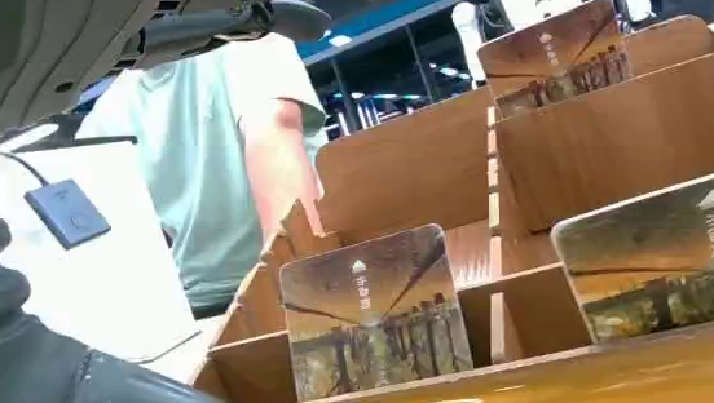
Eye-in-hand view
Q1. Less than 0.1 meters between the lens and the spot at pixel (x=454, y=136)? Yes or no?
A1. no

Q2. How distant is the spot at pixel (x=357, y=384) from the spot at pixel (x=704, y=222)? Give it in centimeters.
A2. approx. 10 centimeters

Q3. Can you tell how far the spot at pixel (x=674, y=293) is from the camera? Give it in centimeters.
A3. approx. 10 centimeters

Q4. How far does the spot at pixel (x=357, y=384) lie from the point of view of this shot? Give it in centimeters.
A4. approx. 16 centimeters

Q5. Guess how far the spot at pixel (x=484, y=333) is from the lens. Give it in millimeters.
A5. approx. 149 millimeters

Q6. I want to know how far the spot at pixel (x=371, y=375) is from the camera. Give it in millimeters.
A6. approx. 156 millimeters

